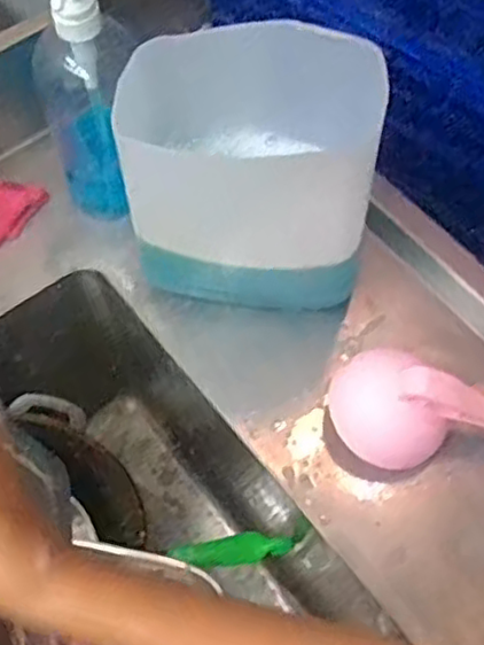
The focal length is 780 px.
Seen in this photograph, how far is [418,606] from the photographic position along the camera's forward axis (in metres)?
0.584

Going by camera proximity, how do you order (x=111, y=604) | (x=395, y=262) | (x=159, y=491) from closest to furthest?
1. (x=111, y=604)
2. (x=395, y=262)
3. (x=159, y=491)

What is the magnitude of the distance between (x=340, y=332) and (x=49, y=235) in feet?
0.913

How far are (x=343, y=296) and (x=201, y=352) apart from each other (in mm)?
129

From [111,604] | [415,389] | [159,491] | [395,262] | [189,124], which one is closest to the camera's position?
[111,604]

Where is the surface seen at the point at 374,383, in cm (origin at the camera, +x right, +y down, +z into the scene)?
(9.8, 4.5, 57.8)

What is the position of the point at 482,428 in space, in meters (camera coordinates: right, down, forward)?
(0.183, 0.081, 0.598)

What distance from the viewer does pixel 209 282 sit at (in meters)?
0.639

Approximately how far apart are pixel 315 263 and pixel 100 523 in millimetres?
367

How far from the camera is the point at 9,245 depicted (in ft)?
2.305

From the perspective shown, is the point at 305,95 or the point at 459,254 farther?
the point at 459,254

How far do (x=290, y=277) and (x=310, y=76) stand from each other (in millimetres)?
155

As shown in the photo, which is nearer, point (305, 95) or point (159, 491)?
point (305, 95)

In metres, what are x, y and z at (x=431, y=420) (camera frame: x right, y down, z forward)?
(0.140, 0.073, 0.579)

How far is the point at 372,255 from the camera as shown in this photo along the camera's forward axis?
28.04 inches

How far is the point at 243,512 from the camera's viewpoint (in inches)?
34.45

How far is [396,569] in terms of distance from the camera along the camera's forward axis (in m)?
0.590

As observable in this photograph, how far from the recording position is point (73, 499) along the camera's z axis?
2.544 ft

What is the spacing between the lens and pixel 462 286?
0.666m

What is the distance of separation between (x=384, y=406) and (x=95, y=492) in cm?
35.2

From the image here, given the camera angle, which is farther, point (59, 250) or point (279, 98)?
point (59, 250)

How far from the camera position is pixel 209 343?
0.664m

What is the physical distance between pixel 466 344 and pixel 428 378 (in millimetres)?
120
